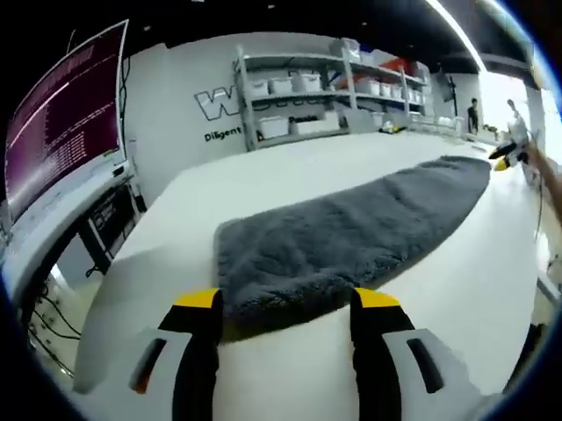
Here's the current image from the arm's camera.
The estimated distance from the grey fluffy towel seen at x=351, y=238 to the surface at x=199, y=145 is 2.7 meters.
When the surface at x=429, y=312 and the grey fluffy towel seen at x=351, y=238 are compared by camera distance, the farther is the grey fluffy towel seen at x=351, y=238.
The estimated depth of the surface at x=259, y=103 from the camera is 2.4 meters.
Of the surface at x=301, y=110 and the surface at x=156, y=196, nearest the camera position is the surface at x=156, y=196.
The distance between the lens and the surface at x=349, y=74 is 2.1 meters.
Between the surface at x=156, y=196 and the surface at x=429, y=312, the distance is 2.9 meters.
